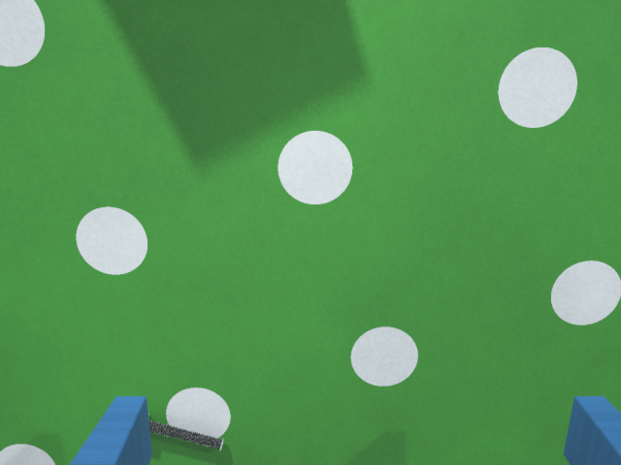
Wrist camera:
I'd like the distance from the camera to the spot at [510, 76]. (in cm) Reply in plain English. Looking through the camera, the spot at [510, 76] is about 10.6 centimeters away.
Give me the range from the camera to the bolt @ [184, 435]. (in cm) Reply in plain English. Along the camera's viewing axis, the bolt @ [184, 435] is 12.7 centimeters out.
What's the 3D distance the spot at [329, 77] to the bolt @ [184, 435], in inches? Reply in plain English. The estimated distance from the bolt @ [184, 435] to the spot at [329, 77] is 3.4 inches.
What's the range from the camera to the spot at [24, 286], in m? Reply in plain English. The spot at [24, 286] has a depth from the camera of 0.120 meters.
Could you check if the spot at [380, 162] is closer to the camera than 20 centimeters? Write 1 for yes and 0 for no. 1
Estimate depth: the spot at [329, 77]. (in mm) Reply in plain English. The distance between the lens and the spot at [329, 77] is 107 millimeters.
